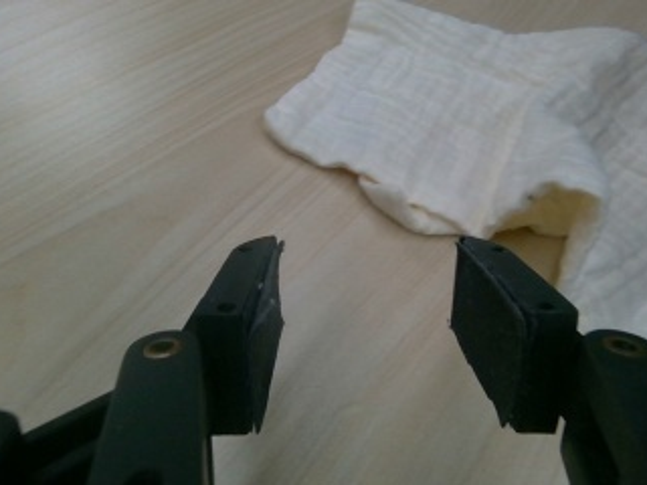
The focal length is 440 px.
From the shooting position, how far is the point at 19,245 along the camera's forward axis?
0.154 meters

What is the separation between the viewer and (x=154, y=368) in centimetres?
6.3

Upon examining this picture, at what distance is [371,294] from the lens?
160 millimetres

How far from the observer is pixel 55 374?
13.3 centimetres

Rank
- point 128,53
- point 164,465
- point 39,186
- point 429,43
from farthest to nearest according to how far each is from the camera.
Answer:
point 429,43 → point 128,53 → point 39,186 → point 164,465

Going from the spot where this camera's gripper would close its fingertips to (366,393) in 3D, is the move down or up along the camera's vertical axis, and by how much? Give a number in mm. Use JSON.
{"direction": "down", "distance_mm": 41}

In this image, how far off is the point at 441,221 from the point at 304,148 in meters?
0.067

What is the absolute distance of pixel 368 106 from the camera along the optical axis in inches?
8.44

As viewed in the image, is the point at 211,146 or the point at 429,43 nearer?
the point at 211,146

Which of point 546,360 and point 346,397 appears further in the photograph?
point 346,397

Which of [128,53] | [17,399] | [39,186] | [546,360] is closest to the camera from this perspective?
[546,360]

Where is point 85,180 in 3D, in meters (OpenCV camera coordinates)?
(-0.093, -0.024, 0.172)

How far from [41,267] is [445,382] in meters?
0.143

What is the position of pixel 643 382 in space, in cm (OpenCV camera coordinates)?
(4.4, 1.9, 5.9)

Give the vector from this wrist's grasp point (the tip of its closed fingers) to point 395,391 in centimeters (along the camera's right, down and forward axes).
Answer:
(1.3, 4.1, 2.9)

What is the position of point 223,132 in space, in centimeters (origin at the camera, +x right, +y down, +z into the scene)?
(-4.4, -4.9, 19.5)

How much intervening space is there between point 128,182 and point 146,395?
0.135 m

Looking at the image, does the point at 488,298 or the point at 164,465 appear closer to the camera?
the point at 164,465

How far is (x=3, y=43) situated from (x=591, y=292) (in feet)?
0.936

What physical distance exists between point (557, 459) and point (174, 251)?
0.478ft

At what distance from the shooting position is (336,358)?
14.6 cm

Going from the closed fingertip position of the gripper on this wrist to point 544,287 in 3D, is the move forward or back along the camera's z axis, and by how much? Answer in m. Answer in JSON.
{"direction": "back", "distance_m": 0.035}

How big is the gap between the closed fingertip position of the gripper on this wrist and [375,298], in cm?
4.9

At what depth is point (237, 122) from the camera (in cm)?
19.9

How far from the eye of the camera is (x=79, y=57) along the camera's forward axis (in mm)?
209

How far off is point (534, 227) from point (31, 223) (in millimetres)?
196

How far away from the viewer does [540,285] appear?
3.11 inches
